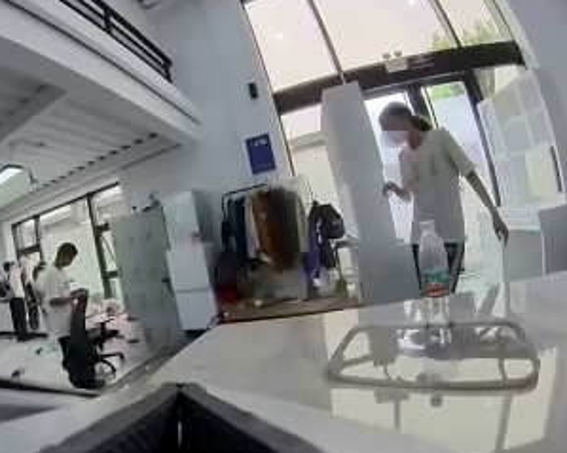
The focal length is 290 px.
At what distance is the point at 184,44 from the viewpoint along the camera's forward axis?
3.522 m

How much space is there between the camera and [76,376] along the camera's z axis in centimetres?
219.5

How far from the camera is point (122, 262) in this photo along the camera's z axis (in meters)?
3.225

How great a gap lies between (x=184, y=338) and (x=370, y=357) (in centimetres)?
310.7

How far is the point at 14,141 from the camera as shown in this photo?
6.935 ft

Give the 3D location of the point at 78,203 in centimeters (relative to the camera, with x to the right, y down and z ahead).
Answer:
(-343.5, -44.0, 401.1)

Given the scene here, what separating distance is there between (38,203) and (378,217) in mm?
5193

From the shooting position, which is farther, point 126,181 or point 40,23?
point 126,181

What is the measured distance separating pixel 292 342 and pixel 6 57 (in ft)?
6.683

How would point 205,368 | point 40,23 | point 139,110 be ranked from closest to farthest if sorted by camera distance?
point 205,368 → point 40,23 → point 139,110

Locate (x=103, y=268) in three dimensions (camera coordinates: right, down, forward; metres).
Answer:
(-2.901, 0.690, 3.992)

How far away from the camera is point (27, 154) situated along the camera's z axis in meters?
2.510

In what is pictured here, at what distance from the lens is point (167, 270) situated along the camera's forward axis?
3153mm

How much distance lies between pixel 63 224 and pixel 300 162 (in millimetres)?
4153

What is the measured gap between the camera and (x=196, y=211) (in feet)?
10.314

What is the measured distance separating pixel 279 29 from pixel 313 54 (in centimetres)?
61.5

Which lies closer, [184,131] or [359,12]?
[184,131]

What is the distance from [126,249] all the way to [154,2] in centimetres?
363.1

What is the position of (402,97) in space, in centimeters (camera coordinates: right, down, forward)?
(155.9, -157.9, 356.9)

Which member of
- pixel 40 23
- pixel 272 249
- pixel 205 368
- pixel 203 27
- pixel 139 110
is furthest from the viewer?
pixel 203 27

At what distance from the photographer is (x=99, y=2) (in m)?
2.050

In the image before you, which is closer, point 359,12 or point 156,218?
point 156,218

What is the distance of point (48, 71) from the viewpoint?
4.237ft
